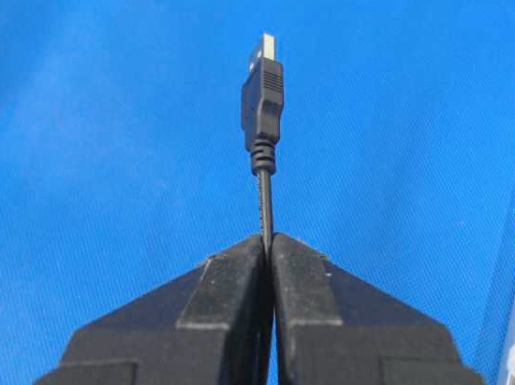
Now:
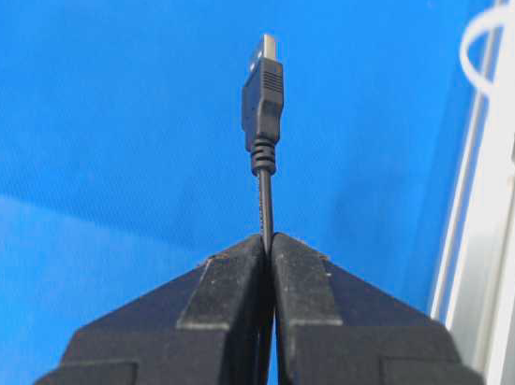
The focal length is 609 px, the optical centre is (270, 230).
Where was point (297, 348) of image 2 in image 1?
on the gripper
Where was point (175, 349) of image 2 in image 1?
on the gripper
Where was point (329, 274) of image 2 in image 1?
on the gripper
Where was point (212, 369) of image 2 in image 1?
on the gripper
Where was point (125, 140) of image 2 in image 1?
hidden
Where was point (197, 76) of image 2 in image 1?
hidden
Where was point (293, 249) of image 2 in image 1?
on the gripper
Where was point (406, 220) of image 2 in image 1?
out of view
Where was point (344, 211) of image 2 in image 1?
out of view
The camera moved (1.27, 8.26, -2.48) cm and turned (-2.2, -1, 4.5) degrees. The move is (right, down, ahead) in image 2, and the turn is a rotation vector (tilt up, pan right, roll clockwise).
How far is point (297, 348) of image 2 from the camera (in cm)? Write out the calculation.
Match in image 1: it moves with the camera, so can't triangulate
Depth ≈ 7.7 cm
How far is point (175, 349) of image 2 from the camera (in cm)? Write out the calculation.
Match in image 1: it moves with the camera, so can't triangulate
Depth ≈ 7.5 cm
